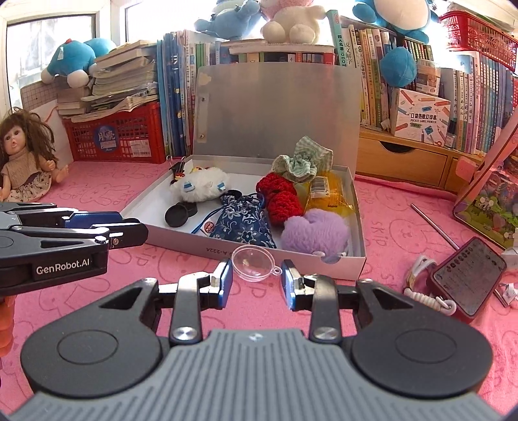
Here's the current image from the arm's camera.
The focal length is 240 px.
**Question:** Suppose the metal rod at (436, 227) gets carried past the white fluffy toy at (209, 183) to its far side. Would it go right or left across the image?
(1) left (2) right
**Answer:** 1

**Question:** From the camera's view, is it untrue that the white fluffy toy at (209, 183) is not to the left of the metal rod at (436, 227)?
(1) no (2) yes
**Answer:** 2

